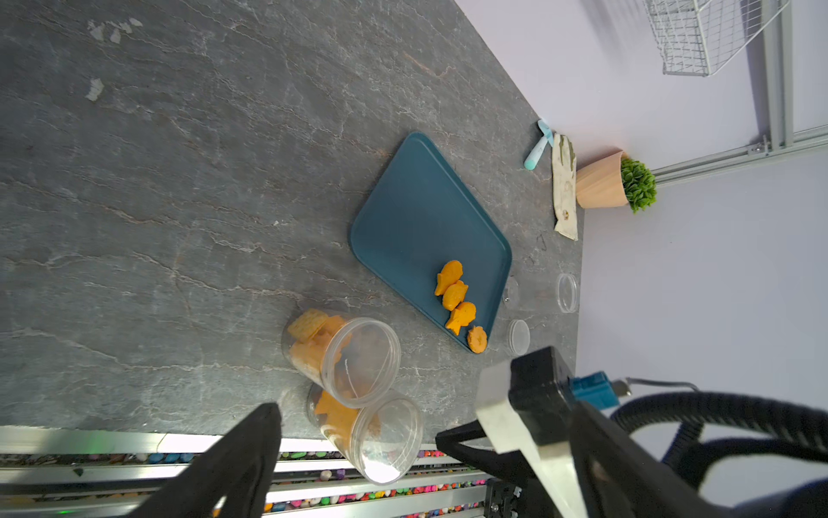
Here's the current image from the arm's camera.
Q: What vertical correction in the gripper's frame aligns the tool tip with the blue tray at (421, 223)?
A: down: 6.8 cm
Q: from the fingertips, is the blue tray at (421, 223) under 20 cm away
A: nope
